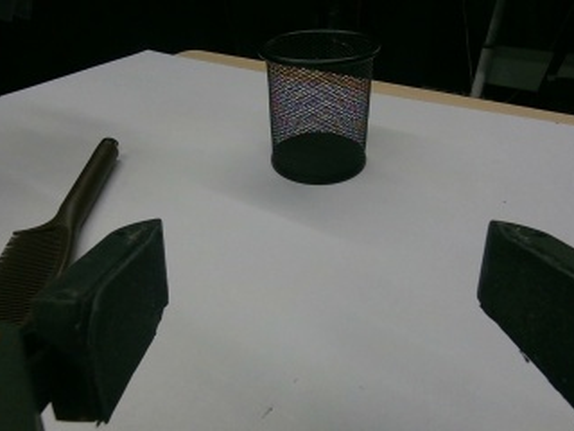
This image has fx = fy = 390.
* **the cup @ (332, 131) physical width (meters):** 0.074
